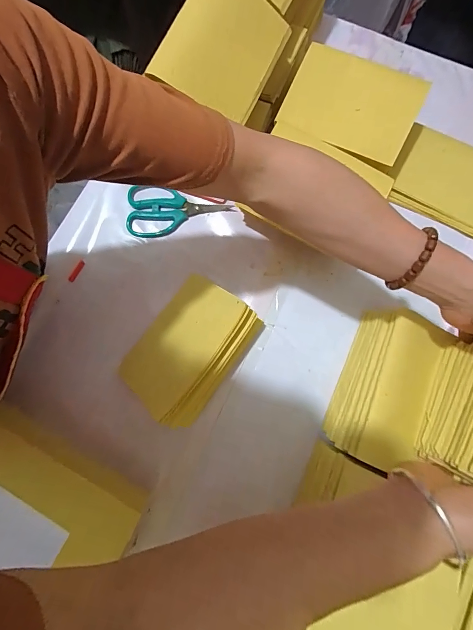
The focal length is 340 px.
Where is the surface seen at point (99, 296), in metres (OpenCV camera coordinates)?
(-0.198, -0.033, 0.490)

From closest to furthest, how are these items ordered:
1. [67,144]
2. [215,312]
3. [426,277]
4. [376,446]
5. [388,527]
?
[67,144]
[388,527]
[426,277]
[376,446]
[215,312]

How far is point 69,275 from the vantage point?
1.566 feet

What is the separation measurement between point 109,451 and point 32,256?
0.297 m

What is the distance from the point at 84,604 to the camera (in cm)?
21.3

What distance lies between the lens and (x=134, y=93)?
190 millimetres

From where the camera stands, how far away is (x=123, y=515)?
1.311ft

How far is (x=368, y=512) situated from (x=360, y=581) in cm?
3.8

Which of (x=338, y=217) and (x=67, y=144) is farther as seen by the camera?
(x=338, y=217)

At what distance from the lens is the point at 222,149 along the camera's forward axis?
22.4 cm

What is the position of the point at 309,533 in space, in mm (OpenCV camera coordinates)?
(47, 140, 259)

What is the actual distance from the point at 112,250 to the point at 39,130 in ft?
1.033

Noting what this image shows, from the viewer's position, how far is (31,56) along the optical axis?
150mm

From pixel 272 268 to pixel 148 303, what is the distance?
0.186 metres

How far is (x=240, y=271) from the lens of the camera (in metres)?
0.486

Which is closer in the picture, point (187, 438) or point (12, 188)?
point (12, 188)

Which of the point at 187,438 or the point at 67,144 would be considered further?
the point at 187,438

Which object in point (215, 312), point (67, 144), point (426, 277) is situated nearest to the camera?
point (67, 144)

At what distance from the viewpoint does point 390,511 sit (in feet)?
0.846

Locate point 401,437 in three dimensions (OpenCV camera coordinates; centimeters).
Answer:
(15.3, 10.8, 35.2)

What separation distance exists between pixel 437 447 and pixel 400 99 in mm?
390

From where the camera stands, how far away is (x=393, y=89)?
0.396 m

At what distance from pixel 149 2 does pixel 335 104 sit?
3.049ft
